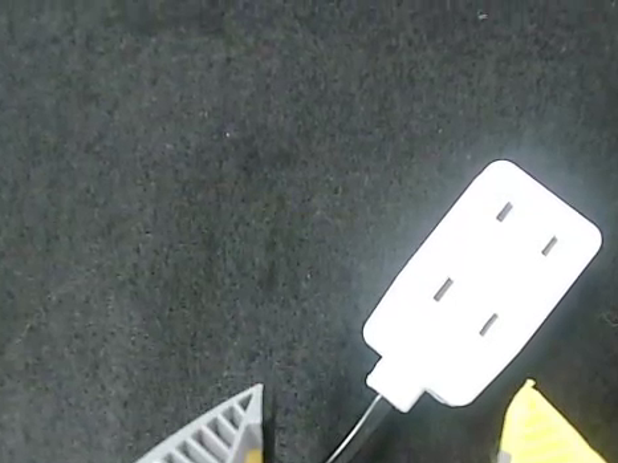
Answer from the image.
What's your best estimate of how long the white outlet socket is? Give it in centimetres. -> 5.6
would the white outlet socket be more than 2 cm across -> Yes.
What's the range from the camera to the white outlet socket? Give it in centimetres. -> 12.8
